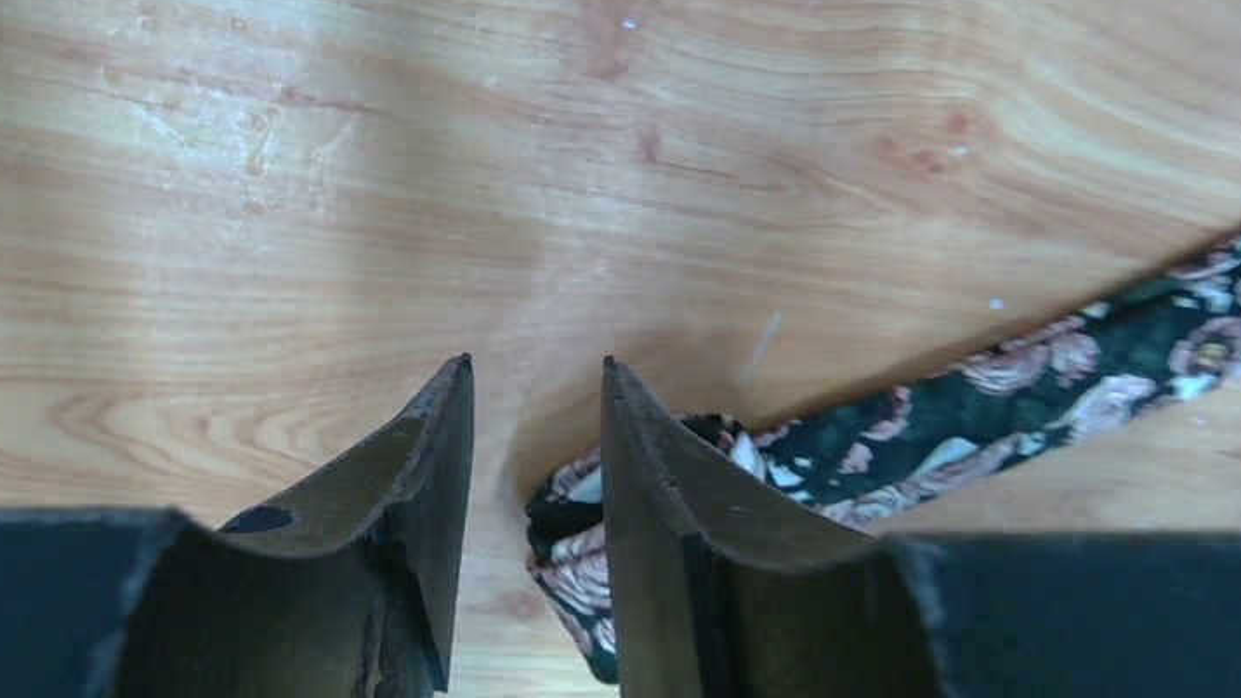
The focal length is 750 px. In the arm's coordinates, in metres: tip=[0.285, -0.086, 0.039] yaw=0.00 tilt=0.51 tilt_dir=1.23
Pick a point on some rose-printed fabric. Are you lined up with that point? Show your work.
Rose-printed fabric: pixel (1162, 341)
Spot straight below the gripper: (512, 306)
Gap right in the image ~ 0.183 m
Gap up in the image ~ -0.017 m
Image right, in the arm's axes = (cos(yaw), sin(yaw)) = (cos(0.00), sin(0.00)) = (1.000, 0.000)
Image up, in the arm's axes = (-sin(yaw), cos(yaw)) = (0.000, 1.000)
Move = gap right * image right + gap up * image up = 0.183 * (1.000, 0.000) + (-0.017) * (0.000, 1.000) = (0.183, -0.017) m
New position = tip + move = (0.285, -0.086) + (0.183, -0.017) = (0.468, -0.103) m
Distance to move = sqrt(0.183**2 + (-0.017)**2) = 0.184 m
Lined up (within 0.02 m)? 0.184 >= 0.02, so no
